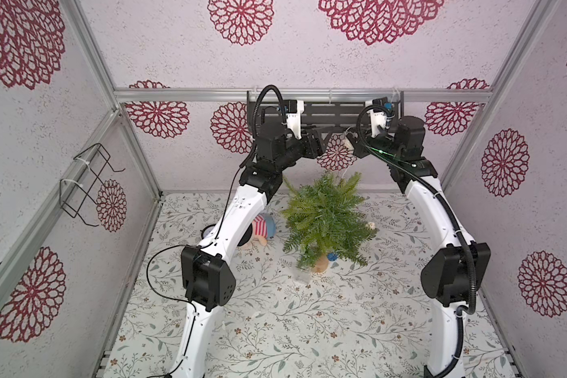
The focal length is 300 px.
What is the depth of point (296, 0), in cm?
76.6
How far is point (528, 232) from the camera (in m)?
0.842
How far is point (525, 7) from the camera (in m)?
0.785
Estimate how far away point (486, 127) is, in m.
1.013
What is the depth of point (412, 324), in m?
0.895
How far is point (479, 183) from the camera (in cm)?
105.0
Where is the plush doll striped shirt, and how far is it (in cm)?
(264, 225), 104.7 cm
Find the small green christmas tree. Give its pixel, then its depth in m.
(325, 218), 0.764 m
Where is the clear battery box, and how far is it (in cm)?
(298, 275), 96.2 cm
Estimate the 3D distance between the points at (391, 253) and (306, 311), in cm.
37.2
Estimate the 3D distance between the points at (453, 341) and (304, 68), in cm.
81.0
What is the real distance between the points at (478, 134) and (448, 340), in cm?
75.9
